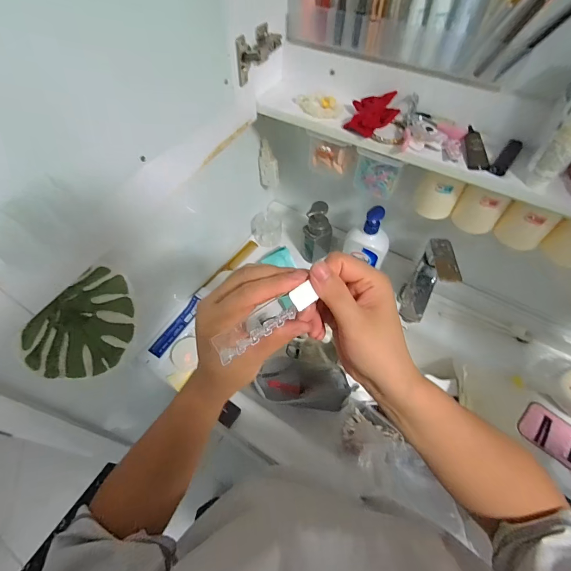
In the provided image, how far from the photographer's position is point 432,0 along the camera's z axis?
402 millimetres

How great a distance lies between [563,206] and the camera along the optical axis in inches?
16.04

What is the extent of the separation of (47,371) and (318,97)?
571 mm

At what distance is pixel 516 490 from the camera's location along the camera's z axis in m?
0.28

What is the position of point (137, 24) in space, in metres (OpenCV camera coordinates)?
(-0.184, -0.323, 0.386)

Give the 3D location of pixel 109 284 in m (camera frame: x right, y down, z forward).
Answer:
(-0.251, -0.003, 0.454)

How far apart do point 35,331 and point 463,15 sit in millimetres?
642

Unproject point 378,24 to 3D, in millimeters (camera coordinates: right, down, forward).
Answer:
(127, -361, 442)

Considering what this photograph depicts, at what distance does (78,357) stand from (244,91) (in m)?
0.47

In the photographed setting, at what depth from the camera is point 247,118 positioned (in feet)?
1.71

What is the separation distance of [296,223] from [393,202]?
0.774 ft

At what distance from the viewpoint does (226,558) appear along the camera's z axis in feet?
0.81

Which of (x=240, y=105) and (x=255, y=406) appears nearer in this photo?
(x=240, y=105)

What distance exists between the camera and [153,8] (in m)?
0.39

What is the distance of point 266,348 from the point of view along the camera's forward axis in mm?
235

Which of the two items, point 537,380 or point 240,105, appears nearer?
point 240,105

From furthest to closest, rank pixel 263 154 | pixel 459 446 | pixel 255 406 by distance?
pixel 263 154 > pixel 255 406 > pixel 459 446

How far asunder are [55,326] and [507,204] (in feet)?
2.14

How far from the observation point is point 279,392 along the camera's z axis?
73.7cm

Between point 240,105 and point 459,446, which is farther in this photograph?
point 240,105

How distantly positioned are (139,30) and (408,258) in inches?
25.45

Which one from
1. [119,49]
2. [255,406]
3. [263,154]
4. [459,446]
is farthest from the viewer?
[263,154]

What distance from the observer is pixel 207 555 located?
25.5 cm
